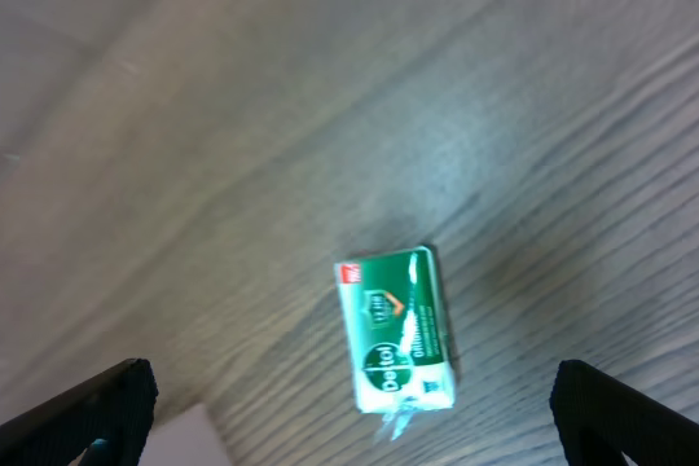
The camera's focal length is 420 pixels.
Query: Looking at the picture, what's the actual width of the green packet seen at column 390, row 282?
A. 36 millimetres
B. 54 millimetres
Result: B. 54 millimetres
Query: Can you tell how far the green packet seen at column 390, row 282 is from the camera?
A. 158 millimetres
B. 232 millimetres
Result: B. 232 millimetres
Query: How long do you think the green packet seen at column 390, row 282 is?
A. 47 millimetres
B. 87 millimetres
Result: B. 87 millimetres
